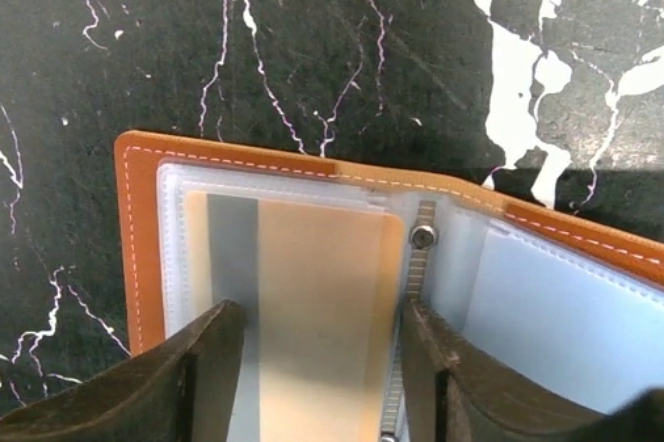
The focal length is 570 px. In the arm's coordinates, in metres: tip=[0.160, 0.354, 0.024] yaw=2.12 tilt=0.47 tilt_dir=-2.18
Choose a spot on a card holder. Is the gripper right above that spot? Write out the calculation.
Card holder: pixel (274, 230)
Spot straight below the gripper: (319, 307)
Error right in the picture ≈ -0.011 m
Error up in the picture ≈ 0.022 m
Picture right, in the arm's axes = (cos(yaw), sin(yaw)) = (cos(2.12), sin(2.12)) = (-0.522, 0.853)
Picture up, in the arm's axes = (-sin(yaw), cos(yaw)) = (-0.853, -0.522)
Move = error right × picture right + error up × picture up = -0.011 × (-0.522, 0.853) + 0.022 × (-0.853, -0.522) = (-0.013, -0.021) m
New position = tip + move = (0.160, 0.354) + (-0.013, -0.021) = (0.147, 0.333) m
Length of the move = √((-0.013)² + (-0.021)²) = 0.025 m
Lined up (within 0.02 m)? 0.025 ≥ 0.02, so no
